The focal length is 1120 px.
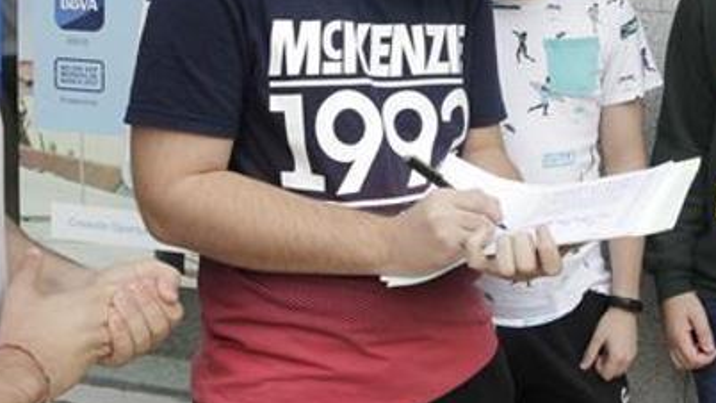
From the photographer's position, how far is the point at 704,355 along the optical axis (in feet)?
8.26

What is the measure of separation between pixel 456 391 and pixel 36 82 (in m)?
2.06

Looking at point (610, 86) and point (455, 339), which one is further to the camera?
point (610, 86)

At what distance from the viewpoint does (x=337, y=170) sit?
1845 millimetres

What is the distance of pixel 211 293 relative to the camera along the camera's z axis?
6.38 feet

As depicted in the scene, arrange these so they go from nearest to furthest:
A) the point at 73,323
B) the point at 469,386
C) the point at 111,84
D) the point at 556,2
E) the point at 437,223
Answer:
the point at 73,323 < the point at 437,223 < the point at 469,386 < the point at 556,2 < the point at 111,84

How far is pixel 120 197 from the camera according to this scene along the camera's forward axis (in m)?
3.52

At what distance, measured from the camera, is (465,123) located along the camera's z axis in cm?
208

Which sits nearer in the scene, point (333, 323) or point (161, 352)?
point (333, 323)

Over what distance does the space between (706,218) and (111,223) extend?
187 centimetres

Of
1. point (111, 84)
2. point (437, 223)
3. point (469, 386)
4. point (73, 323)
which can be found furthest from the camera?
point (111, 84)

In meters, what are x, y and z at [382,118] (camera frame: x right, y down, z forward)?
(0.04, -0.14, 1.88)

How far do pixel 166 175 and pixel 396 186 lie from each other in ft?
1.27

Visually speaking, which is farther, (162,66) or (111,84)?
(111,84)

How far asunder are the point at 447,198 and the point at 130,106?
0.53 m

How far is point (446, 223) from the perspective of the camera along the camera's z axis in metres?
1.71

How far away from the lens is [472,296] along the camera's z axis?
2.05 meters

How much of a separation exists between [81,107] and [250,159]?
5.84 ft

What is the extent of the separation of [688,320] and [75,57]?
1999mm

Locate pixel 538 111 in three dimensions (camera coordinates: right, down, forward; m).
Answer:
(0.41, -0.21, 2.55)

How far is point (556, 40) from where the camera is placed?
8.40 ft

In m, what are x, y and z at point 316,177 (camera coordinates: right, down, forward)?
(-0.07, -0.04, 1.84)

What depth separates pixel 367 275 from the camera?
1.83m
